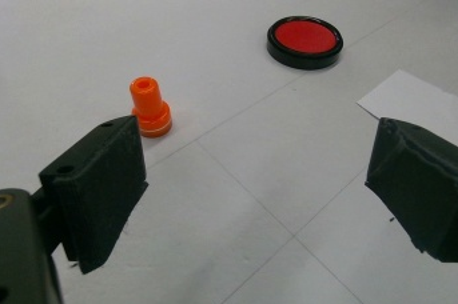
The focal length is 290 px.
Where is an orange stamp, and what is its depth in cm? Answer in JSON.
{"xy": [150, 107], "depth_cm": 18.5}
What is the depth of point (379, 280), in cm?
15.0
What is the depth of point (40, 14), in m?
0.292
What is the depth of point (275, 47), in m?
0.252
